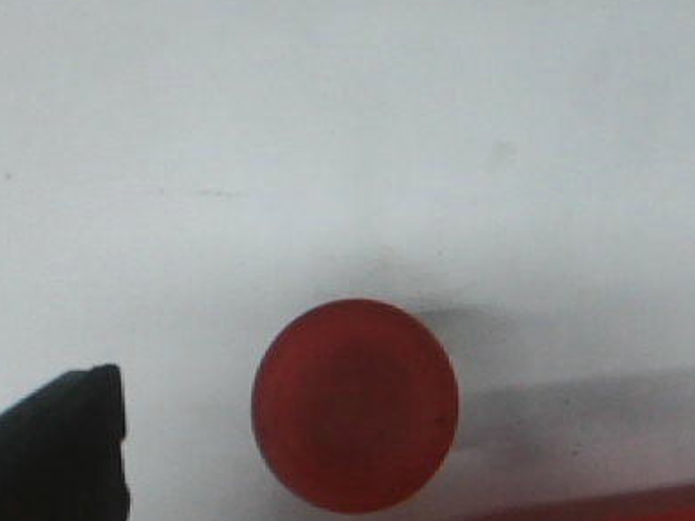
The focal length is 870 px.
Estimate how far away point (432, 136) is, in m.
0.251
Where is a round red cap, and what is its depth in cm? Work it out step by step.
Pixel: (355, 407)
Endpoints: (355, 298), (355, 514)
Span in the image = 514 - 298 = 216 px
Real span ≈ 3.9 cm
Distance = focal length * real span / span in the image = 870 * 3.9 / 216 = 15.7 cm
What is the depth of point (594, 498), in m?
0.232
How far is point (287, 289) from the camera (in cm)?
23.9
